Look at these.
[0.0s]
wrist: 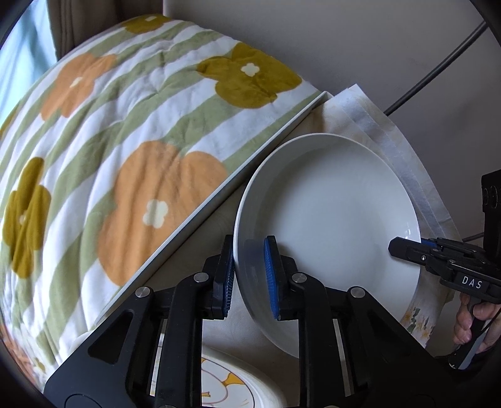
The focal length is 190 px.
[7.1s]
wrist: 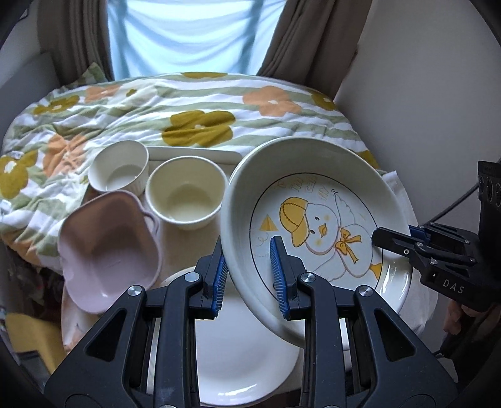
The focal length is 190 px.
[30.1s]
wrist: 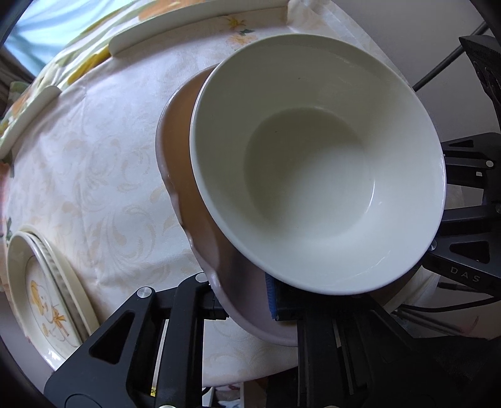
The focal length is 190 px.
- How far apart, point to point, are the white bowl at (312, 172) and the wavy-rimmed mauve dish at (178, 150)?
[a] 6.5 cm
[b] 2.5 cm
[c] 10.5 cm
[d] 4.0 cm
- [a] 6.5 cm
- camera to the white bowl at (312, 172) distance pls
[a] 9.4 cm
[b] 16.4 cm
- [a] 9.4 cm
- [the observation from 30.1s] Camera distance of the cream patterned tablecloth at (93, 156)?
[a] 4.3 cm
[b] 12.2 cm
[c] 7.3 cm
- [b] 12.2 cm
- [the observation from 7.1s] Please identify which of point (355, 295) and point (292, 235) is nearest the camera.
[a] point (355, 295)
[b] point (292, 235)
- [a] point (355, 295)
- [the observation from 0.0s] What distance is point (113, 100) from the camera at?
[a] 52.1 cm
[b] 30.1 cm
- [b] 30.1 cm
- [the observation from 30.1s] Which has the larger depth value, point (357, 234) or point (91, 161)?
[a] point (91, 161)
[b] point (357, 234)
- [a] point (91, 161)
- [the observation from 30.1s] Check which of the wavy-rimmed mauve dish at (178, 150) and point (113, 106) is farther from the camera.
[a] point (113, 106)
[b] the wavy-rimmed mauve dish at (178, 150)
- [a] point (113, 106)
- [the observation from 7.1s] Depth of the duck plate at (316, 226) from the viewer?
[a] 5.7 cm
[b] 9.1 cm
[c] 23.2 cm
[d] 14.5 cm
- [d] 14.5 cm
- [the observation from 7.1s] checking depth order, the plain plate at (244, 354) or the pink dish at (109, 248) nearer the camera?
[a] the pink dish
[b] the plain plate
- [b] the plain plate
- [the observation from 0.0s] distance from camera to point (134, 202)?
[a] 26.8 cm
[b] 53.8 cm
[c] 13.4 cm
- [a] 26.8 cm
